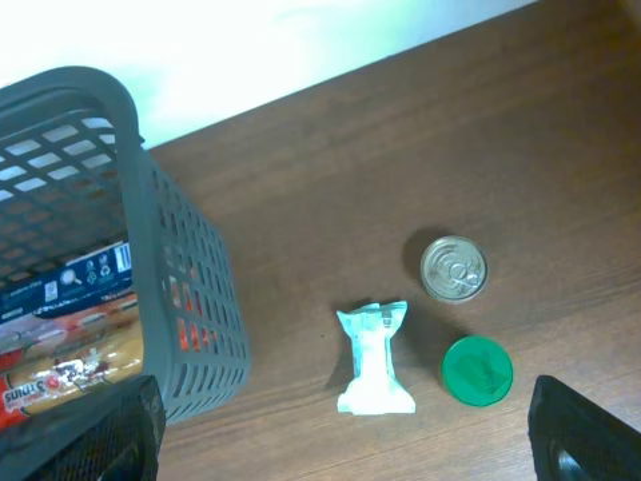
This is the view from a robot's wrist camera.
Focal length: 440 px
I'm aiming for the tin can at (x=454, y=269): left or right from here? right
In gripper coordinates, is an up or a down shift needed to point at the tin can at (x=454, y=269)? down
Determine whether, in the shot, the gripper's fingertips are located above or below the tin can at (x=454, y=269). below
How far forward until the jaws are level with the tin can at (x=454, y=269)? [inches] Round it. 14
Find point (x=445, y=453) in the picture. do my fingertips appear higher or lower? higher
